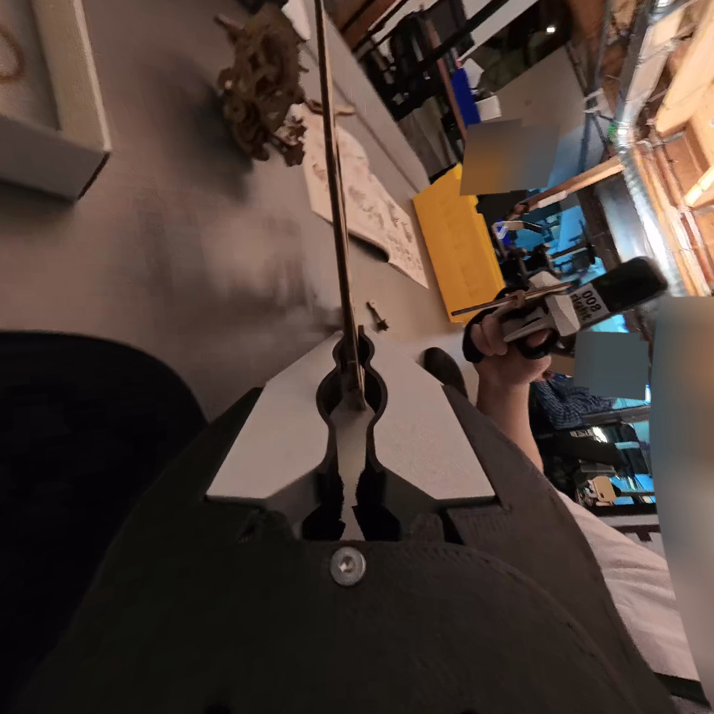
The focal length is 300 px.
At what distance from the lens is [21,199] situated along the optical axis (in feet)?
0.347

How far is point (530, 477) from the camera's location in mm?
68

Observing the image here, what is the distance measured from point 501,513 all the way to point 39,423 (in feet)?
0.397

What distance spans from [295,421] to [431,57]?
221.1 cm

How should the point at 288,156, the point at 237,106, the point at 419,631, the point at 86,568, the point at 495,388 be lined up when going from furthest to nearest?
1. the point at 495,388
2. the point at 288,156
3. the point at 237,106
4. the point at 86,568
5. the point at 419,631

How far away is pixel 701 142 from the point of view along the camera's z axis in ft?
13.744

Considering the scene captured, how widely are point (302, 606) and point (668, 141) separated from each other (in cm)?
741.3

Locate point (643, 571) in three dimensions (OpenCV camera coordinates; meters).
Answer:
(0.301, 0.225, 0.315)

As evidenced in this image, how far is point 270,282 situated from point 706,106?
679.7 cm

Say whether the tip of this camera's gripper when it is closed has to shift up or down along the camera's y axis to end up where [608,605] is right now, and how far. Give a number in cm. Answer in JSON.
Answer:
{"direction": "down", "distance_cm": 5.5}

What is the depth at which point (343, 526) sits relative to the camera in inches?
7.57

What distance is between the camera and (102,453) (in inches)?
3.67

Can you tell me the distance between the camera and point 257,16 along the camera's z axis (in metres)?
0.167

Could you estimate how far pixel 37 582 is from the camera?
0.075m

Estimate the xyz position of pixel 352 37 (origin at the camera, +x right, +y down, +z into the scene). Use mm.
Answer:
(-30, -2211, 2075)

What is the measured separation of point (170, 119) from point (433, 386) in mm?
206

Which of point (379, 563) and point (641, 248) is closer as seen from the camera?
point (379, 563)

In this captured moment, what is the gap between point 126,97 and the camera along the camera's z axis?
0.491 feet

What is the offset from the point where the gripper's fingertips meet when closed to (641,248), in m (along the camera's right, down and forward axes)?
(4.727, -1.794, 4.828)

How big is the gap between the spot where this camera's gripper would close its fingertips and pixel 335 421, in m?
0.091

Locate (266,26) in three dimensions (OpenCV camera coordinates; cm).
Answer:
(-5.1, -18.3, 16.6)

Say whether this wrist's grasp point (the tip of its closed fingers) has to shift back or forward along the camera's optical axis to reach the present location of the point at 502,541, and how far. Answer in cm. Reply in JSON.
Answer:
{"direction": "back", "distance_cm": 9.6}

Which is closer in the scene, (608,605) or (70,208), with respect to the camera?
(608,605)

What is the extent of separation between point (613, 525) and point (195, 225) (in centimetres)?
91.7

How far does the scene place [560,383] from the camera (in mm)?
1839

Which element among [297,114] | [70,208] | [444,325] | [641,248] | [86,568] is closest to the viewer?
[86,568]

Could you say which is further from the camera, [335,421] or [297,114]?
[297,114]
